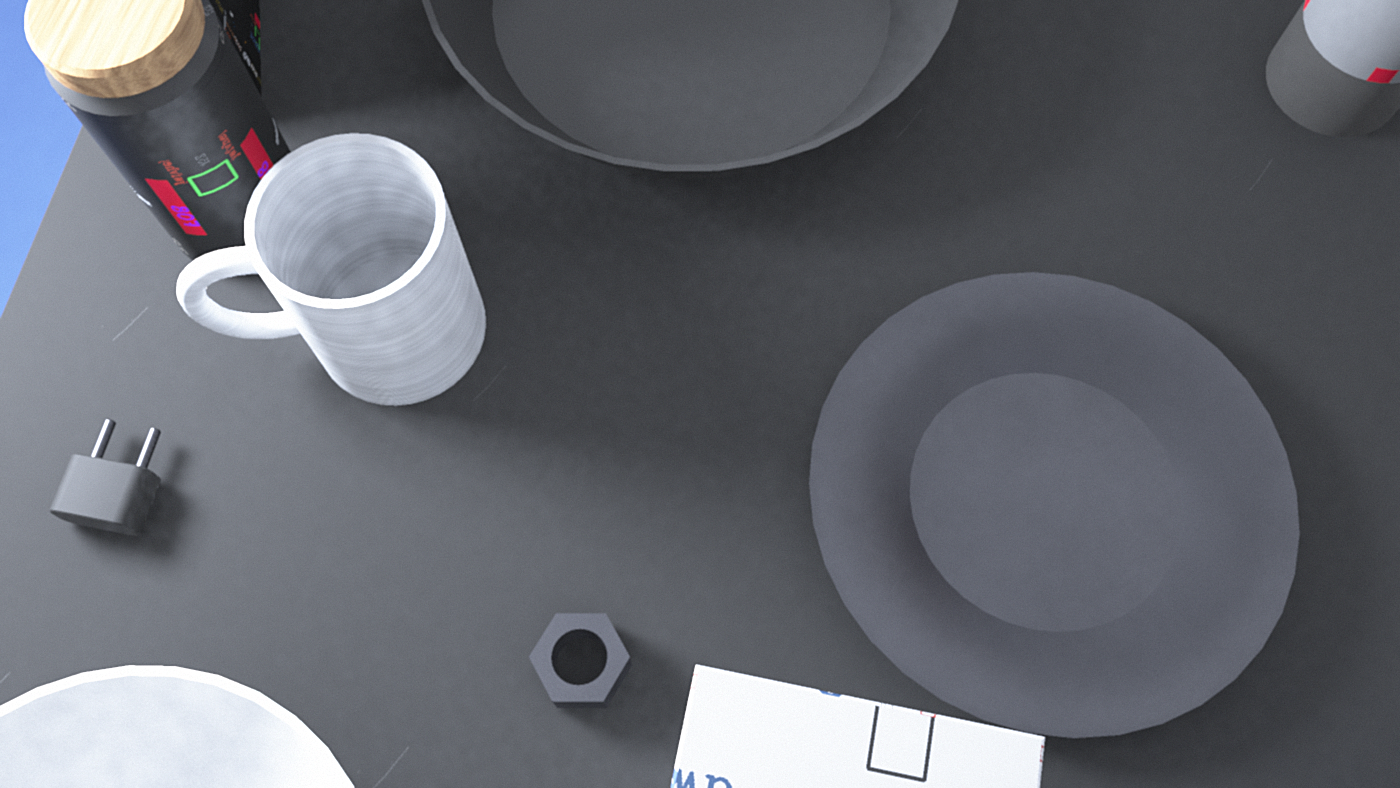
The distance from the plate at pixel 1054,505 to the nut at pixel 567,633 is 0.20 m.
In camera coordinates, the plate at pixel 1054,505 has a depth of 0.50 m.
From the look of it, the nut at pixel 567,633 is 0.47 m from the camera.
The depth of the plug at pixel 108,488 is 0.49 m.
Checking the surface at 100,53 against the mug at pixel 352,248, the one with less depth is the surface at 100,53.
The range from the camera to the surface at 429,321 is 0.47 m.
Between the surface at 1372,130 and the surface at 212,207, the object deeper in the scene is the surface at 1372,130.
Comparing the surface at 830,442 with the surface at 813,729, the object at greater depth is the surface at 830,442.
